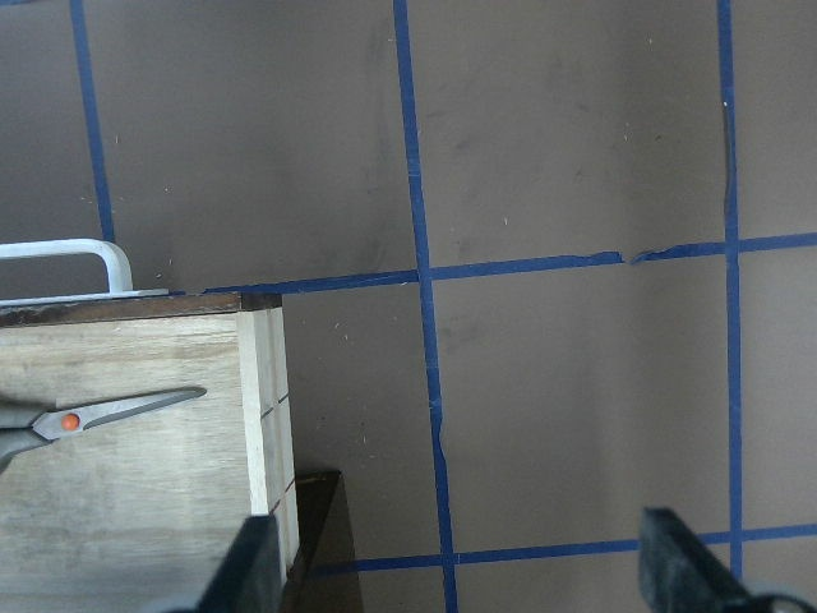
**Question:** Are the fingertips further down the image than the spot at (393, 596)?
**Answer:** No

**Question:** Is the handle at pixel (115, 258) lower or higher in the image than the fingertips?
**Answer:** Higher

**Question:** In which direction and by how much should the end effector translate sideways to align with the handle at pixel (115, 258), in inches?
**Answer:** Left 6.8 in

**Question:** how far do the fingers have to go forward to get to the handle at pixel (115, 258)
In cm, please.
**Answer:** Roughly 16.6 cm

